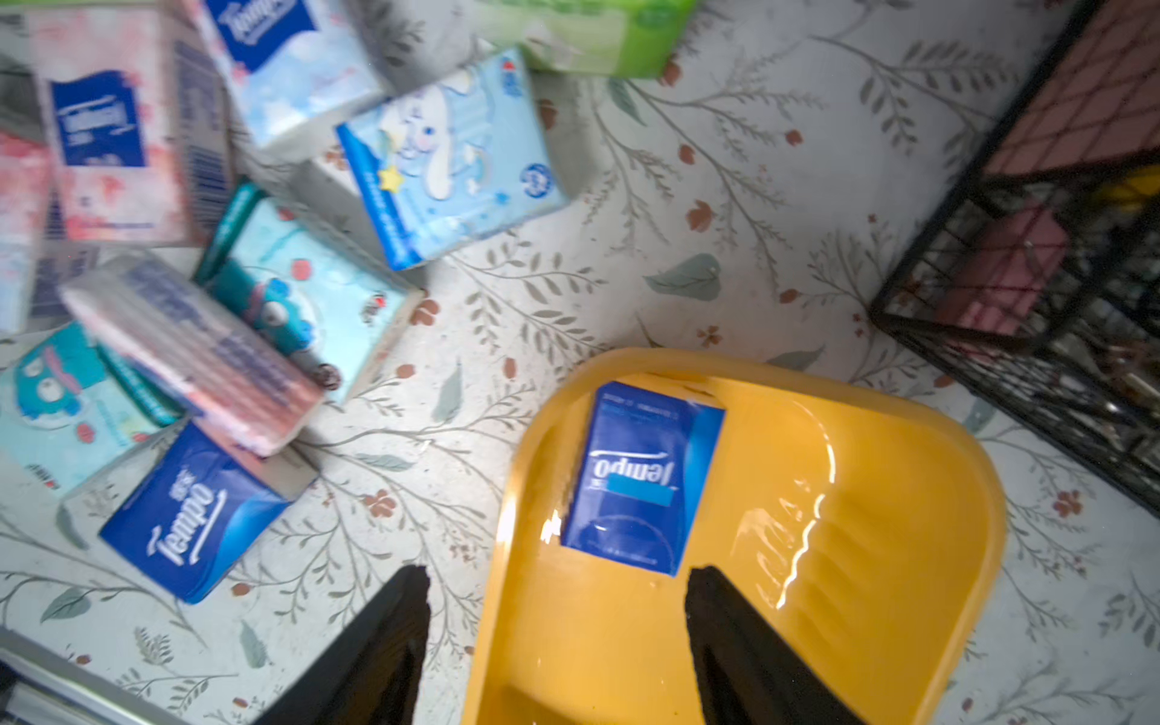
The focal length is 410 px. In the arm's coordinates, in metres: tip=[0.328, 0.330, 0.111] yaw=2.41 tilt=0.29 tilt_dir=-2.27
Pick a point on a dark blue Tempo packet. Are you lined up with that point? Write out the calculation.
Dark blue Tempo packet: at (654, 434)
Spot straight below the gripper: (566, 431)
Gap right in the image ≈ 0.035 m
Gap up in the image ≈ 0.010 m
Image right, in the arm's axes = (cos(yaw), sin(yaw)) = (cos(2.41), sin(2.41)) = (-0.744, 0.668)
Image up, in the arm's axes = (-sin(yaw), cos(yaw)) = (-0.668, -0.744)
Move = gap right × image right + gap up × image up = 0.035 × (-0.744, 0.668) + 0.010 × (-0.668, -0.744) = (-0.033, 0.016) m
Target = tip + move = (0.328, 0.330) + (-0.033, 0.016) = (0.295, 0.346) m
Length of the move = √((-0.033)² + 0.016²) = 0.037 m
Lined up (within 0.02 m)? 0.037 ≥ 0.02, so no
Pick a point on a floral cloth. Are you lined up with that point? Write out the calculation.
Floral cloth: at (763, 172)
Spot straight below the gripper: (566, 431)
Gap right in the image ≈ 0.086 m
Gap up in the image ≈ 0.109 m
Image right, in the arm's axes = (cos(yaw), sin(yaw)) = (cos(2.41), sin(2.41)) = (-0.744, 0.668)
Image up, in the arm's axes = (-sin(yaw), cos(yaw)) = (-0.668, -0.744)
Move = gap right × image right + gap up × image up = 0.086 × (-0.744, 0.668) + 0.109 × (-0.668, -0.744) = (-0.137, -0.024) m
Target = tip + move = (0.328, 0.330) + (-0.137, -0.024) = (0.191, 0.306) m
Length of the move = √((-0.137)² + (-0.024)²) = 0.139 m
Lined up (within 0.02 m)? 0.139 ≥ 0.02, so no
